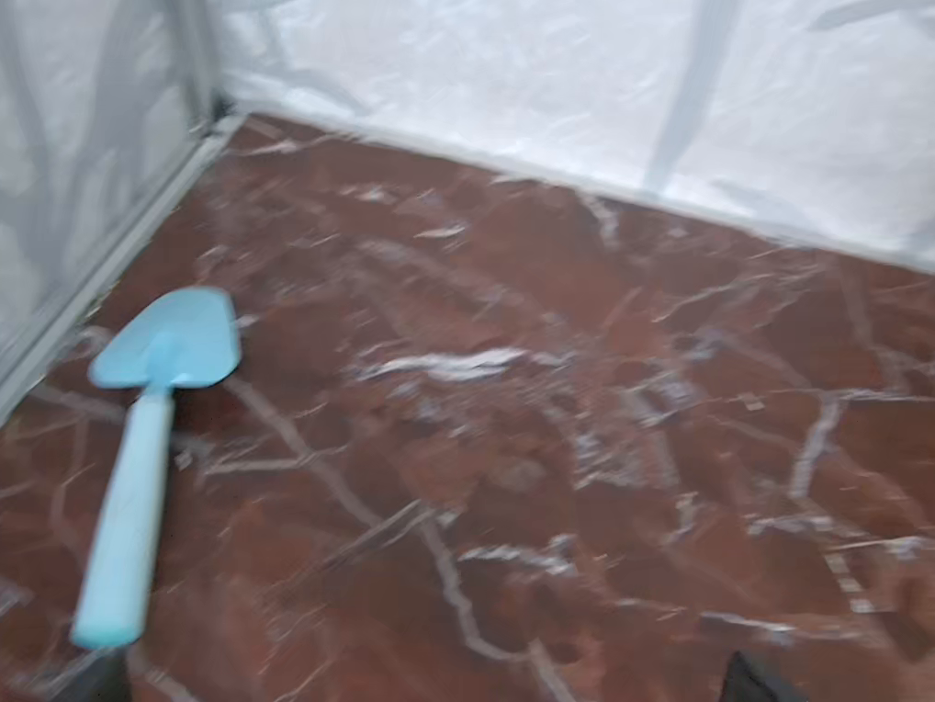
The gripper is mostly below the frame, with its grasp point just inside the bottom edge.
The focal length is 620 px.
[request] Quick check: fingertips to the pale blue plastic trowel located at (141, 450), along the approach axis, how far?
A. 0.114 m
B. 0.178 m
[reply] B.
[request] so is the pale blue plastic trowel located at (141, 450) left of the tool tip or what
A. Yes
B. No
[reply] A.
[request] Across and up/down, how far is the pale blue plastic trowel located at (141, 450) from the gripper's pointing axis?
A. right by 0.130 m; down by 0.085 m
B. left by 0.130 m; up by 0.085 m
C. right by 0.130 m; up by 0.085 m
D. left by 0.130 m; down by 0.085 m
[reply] D.
